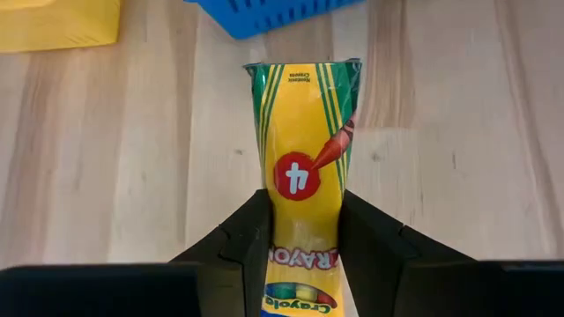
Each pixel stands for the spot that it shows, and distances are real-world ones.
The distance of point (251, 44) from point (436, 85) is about eleven centimetres.
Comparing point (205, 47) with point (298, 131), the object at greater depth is point (205, 47).
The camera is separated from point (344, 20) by seventeen centimetres.
